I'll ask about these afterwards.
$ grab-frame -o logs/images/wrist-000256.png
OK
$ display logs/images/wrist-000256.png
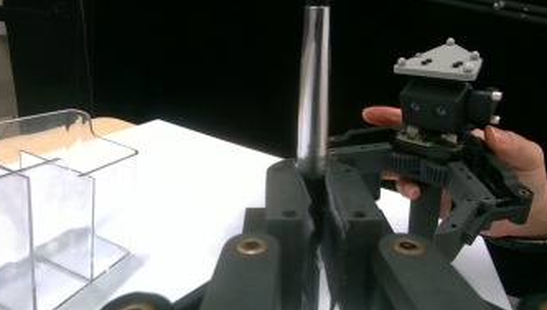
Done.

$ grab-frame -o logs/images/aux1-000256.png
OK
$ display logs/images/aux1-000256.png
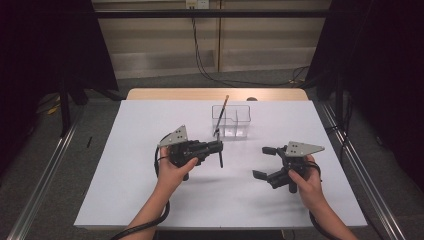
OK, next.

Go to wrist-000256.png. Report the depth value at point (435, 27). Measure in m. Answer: 1.001 m
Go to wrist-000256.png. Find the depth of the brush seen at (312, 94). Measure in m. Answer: 0.095 m
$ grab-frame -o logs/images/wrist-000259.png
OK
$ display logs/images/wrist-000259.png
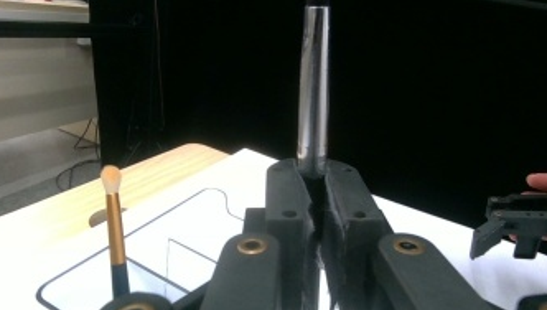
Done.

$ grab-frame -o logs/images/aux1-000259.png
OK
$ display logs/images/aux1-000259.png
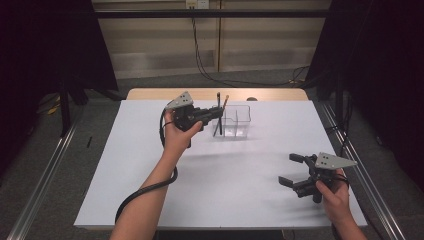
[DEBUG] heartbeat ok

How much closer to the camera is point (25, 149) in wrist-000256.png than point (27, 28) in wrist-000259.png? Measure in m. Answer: 0.716 m
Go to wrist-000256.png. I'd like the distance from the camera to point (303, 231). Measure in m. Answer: 0.077 m
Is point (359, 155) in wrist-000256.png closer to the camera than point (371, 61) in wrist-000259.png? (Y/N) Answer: Y
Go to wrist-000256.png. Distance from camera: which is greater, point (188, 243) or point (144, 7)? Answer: point (144, 7)
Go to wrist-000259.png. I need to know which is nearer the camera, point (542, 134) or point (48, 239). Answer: point (48, 239)
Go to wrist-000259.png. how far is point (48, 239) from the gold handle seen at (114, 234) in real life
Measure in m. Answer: 0.224 m
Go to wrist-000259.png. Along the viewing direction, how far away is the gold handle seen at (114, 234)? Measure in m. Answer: 0.177 m
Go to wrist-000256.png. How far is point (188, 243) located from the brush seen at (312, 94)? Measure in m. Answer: 0.243 m
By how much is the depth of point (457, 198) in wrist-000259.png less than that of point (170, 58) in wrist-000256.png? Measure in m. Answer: 0.221 m
